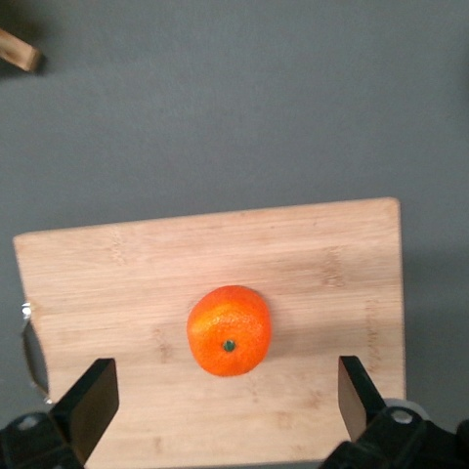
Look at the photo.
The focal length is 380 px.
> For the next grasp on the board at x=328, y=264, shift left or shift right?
The board at x=328, y=264? right.
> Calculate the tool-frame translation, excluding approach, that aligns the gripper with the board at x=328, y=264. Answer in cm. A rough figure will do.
Go 7cm right and 3cm up.
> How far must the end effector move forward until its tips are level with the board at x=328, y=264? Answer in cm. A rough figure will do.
16cm more.
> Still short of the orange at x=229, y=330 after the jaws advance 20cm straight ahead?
No.
